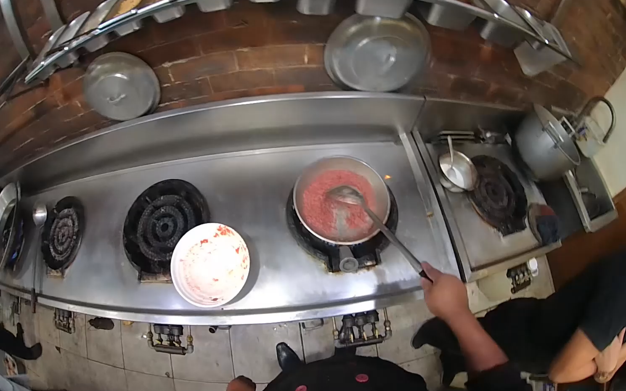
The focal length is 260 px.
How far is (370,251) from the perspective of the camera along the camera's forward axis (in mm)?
711

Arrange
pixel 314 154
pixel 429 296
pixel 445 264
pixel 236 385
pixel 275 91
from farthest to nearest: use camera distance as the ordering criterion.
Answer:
pixel 314 154
pixel 275 91
pixel 445 264
pixel 236 385
pixel 429 296

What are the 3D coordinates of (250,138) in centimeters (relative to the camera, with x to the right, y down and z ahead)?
(-21.4, -19.5, 85.2)

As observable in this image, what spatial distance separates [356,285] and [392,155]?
0.486 m

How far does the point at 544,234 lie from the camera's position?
0.718 m

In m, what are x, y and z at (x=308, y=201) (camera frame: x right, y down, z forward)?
(-0.012, 0.017, 0.747)

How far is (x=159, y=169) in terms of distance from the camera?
0.814 metres

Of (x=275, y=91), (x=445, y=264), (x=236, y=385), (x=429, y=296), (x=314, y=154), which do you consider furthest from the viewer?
(x=314, y=154)

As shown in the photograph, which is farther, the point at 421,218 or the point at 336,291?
the point at 421,218

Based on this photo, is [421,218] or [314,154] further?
[314,154]

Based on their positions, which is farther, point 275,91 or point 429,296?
point 275,91

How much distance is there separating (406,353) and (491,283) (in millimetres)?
700

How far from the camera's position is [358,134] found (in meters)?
0.945

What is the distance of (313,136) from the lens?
89.7cm

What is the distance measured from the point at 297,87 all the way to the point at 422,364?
1.490 metres

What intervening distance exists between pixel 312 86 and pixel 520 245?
941 millimetres

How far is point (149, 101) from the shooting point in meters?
0.703

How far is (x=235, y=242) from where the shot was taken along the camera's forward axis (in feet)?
2.233

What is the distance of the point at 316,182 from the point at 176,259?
0.465 m

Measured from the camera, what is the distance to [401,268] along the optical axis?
700 mm

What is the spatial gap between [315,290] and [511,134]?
1145 millimetres

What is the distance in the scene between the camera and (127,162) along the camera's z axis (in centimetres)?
79.5

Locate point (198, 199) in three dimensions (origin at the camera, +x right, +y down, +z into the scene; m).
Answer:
(-0.373, 0.011, 0.785)
